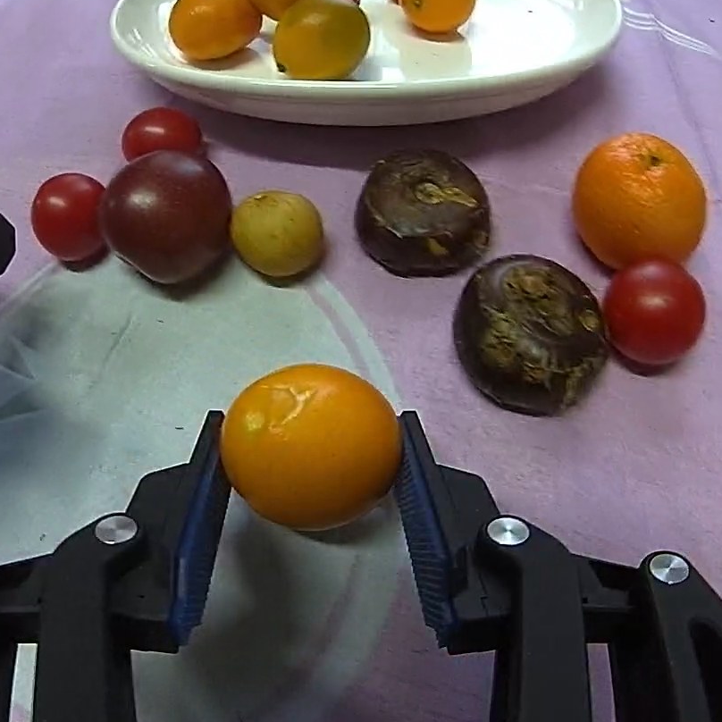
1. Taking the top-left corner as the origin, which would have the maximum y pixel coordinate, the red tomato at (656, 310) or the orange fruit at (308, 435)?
The orange fruit.
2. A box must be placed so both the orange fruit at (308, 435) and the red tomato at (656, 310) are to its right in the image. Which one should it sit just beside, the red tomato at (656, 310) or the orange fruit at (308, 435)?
The orange fruit.
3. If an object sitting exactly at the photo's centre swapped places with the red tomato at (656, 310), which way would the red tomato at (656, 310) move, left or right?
Left.
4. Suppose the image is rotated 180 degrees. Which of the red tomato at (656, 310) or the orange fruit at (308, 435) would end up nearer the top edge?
The orange fruit.
